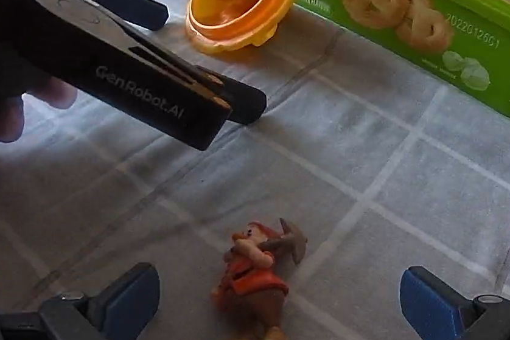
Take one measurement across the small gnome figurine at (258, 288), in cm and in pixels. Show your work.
Physical size: about 2.4 cm
Endpoints: (219, 282), (287, 294)
Apparent size = sqrt((287 - 219)^2 + (294 - 282)^2) = 69 px
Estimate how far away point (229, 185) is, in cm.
19.8
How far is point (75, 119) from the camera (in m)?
0.218
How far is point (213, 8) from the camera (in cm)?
27.9
